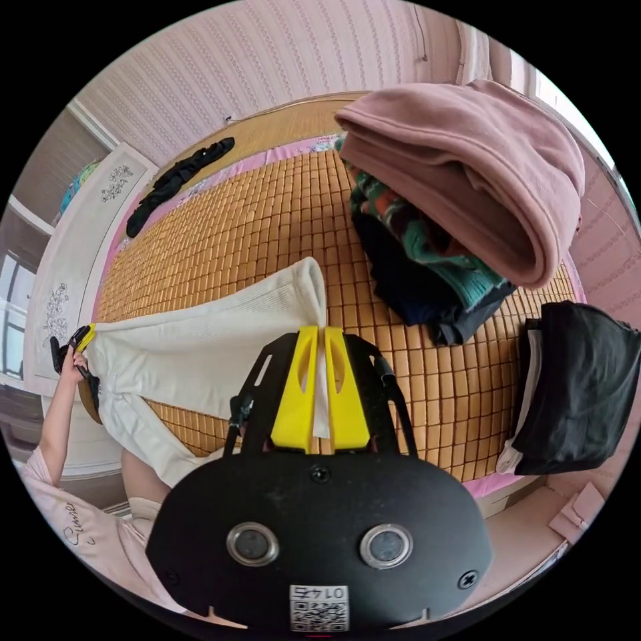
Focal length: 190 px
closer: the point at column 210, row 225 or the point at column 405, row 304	the point at column 405, row 304
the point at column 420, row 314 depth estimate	0.31 meters
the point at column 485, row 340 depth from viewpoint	0.30 meters
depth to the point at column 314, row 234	0.45 meters
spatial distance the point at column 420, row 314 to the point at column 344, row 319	0.15 meters
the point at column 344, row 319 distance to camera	0.38 meters
